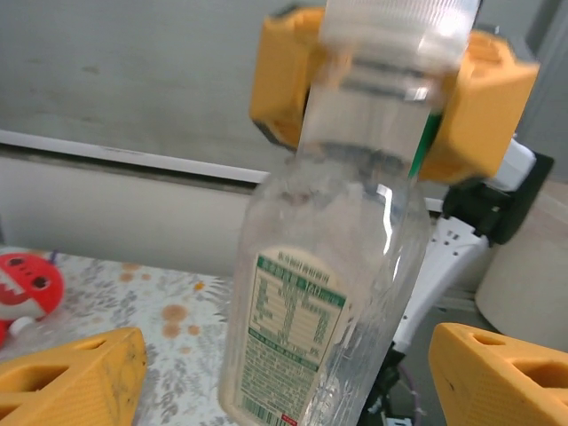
Can you tell me whether the spot at [305, 247] or the spot at [102, 343] is closer to the camera?

spot at [102, 343]

Can you tell me whether the spot at [551, 74] or the spot at [495, 102] is closer to the camera?

spot at [495, 102]

Can you tell me whether the spot at [468, 311] or the spot at [275, 25] is closer to the camera?

spot at [275, 25]

what depth is the spot at [363, 303] at
Measure in inches. Round it. Number only.

4

